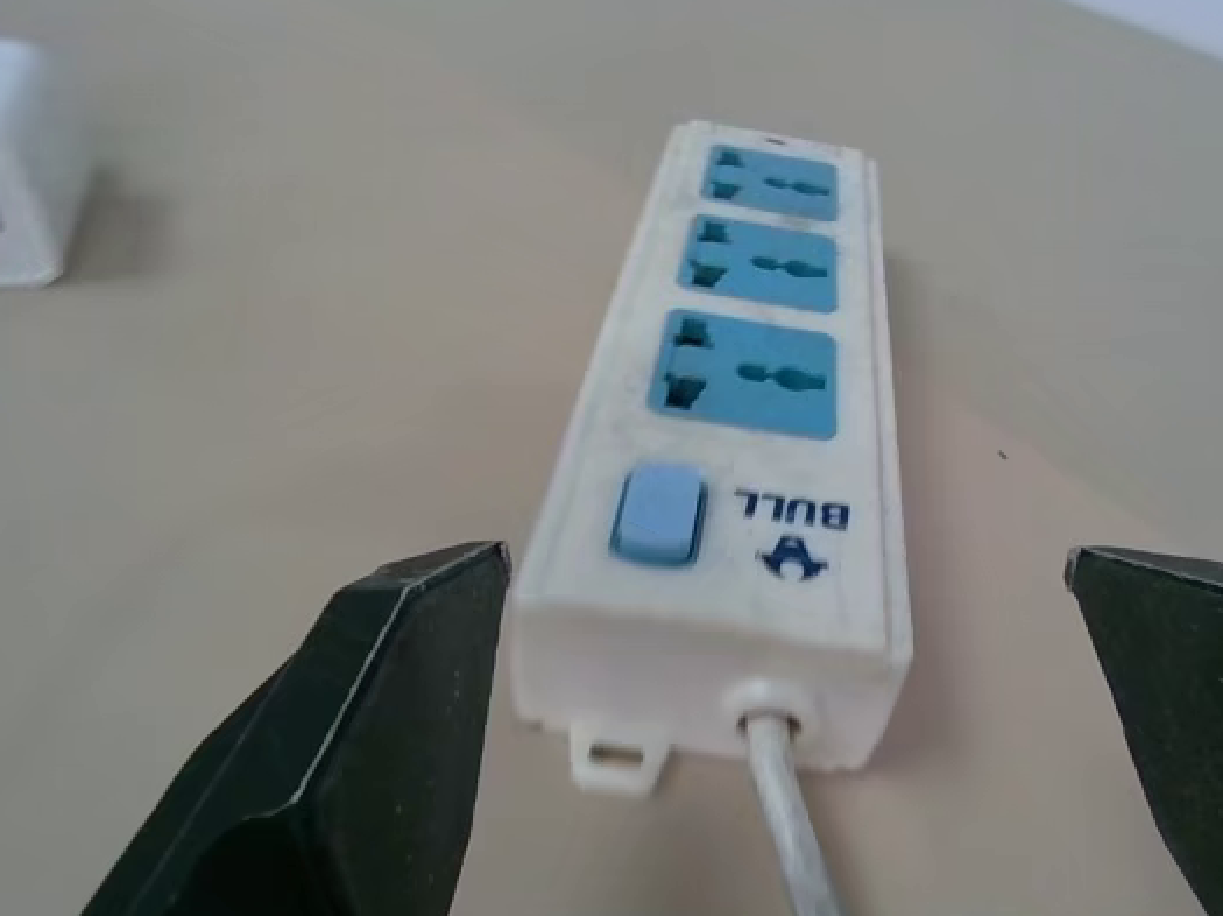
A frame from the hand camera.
Prompt: If the rule is 'grab the white charger unless it is farther from the camera than the pale blue switch', should the white charger be grabbed?
1. no
2. yes
Response: 1

Prompt: Keeping the white charger visible while masking the pale blue switch, from which side of the image should a card slide in: left or right?
1. right
2. left
Response: 1

Prompt: Scanning the image column by column from left to right, which do you reach first, the pale blue switch or the white charger?
1. the white charger
2. the pale blue switch
Response: 1

Prompt: Which of the pale blue switch or the white charger survives longer if the picture is cropped upward from its bottom?
1. the white charger
2. the pale blue switch
Response: 1

Prompt: Which of the pale blue switch or the power strip would leave less free room in a box after being packed?
1. the pale blue switch
2. the power strip
Response: 2

